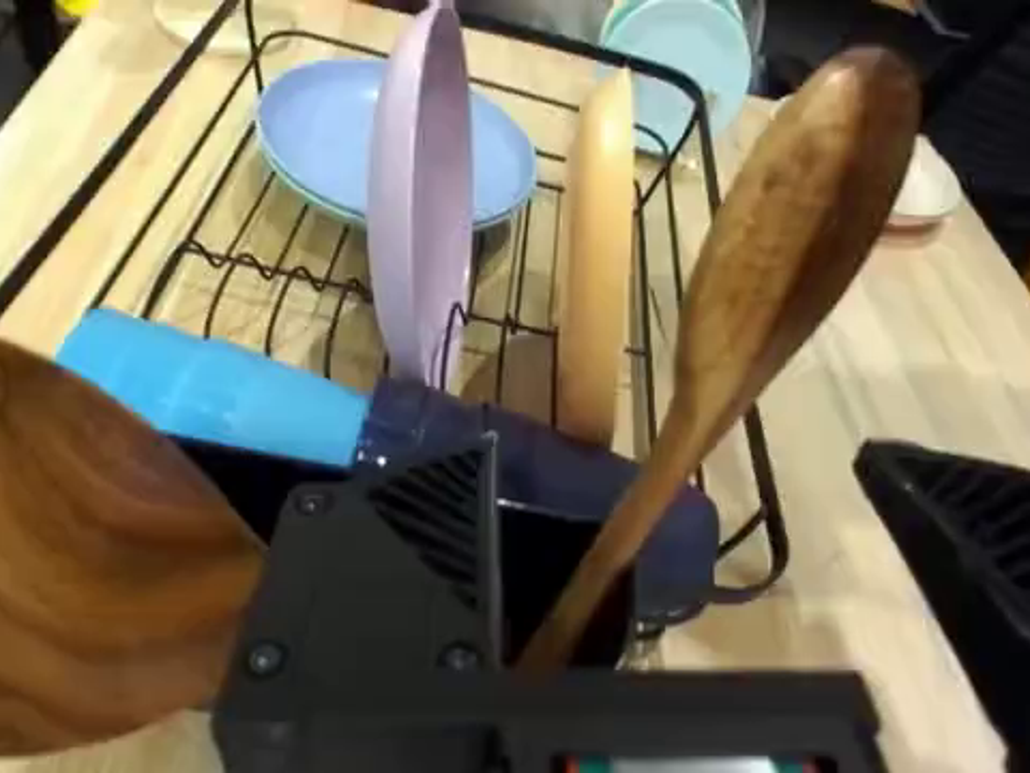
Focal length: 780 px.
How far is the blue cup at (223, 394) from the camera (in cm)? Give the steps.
Actual size ≈ 10.8 cm
Edge pixels: (61, 349), (358, 432)
Size in the image = √((358 − 61)² + (432 − 349)²) = 308 px
Depth = focal length × actual size / size in the image = 780 × 10.8 / 308 = 27.4 cm
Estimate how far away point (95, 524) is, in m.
0.138
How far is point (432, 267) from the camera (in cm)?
40.4
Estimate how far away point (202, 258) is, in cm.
43.8
